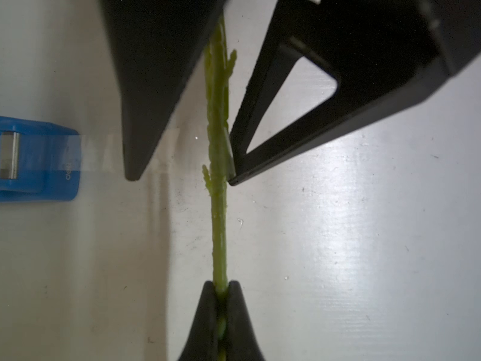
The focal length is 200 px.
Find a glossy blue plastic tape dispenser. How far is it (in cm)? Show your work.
Position in the image: (2, 159)
Edges: (7, 117), (7, 201)
Size in the image = 201 - 117 = 84 px
True size: about 4.8 cm
Depth = focal length * true size / size in the image = 200 * 4.8 / 84 = 11.4 cm
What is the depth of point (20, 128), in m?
0.12
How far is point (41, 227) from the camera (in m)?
0.15
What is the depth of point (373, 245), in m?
0.15
